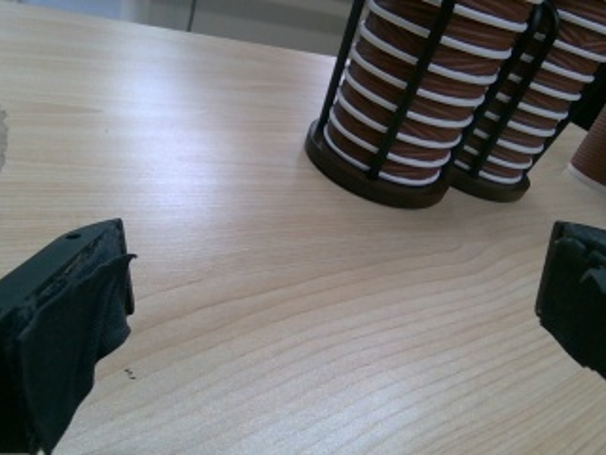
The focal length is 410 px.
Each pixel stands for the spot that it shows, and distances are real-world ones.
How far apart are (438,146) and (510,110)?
7.3cm

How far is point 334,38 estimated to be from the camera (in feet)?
5.825

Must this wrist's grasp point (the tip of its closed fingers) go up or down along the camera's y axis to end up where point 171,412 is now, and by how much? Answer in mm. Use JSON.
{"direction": "down", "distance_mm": 49}

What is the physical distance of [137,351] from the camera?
0.137 metres

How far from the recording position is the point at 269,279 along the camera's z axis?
0.182 metres

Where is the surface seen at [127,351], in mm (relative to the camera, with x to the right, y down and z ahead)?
(-59, 42, 135)

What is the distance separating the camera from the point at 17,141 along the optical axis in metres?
0.203

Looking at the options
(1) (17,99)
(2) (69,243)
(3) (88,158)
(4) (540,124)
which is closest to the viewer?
(2) (69,243)

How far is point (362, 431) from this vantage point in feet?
0.457

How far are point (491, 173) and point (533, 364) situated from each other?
0.167 m

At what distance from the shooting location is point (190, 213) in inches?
7.92

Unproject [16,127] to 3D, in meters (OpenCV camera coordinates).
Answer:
(-0.151, -0.052, 0.211)

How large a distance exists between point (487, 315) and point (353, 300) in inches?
2.89

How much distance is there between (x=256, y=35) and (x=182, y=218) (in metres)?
1.606

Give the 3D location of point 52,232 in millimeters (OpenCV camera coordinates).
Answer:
(-103, 2, 165)

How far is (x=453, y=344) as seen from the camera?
0.185 metres

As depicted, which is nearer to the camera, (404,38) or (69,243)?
(69,243)

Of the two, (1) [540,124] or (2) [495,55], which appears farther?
(1) [540,124]

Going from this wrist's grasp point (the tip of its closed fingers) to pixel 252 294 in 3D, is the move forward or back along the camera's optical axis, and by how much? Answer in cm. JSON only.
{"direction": "forward", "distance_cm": 5.8}

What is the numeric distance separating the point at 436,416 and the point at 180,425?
0.092 metres

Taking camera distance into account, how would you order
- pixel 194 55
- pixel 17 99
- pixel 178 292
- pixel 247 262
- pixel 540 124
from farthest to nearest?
1. pixel 194 55
2. pixel 540 124
3. pixel 17 99
4. pixel 247 262
5. pixel 178 292

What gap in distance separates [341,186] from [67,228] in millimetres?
159

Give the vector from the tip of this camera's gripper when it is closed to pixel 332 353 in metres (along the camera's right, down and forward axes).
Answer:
(0.005, 0.042, 0.047)

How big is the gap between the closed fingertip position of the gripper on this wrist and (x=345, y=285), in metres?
0.084

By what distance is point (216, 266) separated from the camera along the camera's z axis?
0.179 metres

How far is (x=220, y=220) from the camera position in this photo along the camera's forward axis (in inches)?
8.00

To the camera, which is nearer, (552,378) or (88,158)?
(552,378)
